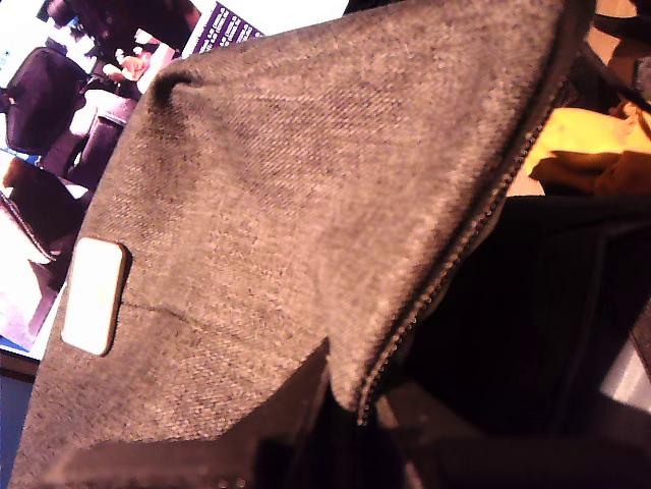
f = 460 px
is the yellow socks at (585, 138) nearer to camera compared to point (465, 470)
Nope.
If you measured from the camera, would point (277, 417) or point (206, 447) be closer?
Looking at point (277, 417) and point (206, 447), what sits nearer the lens is point (206, 447).
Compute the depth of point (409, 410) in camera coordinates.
The estimated depth of point (409, 410) from the camera is 8.9cm.
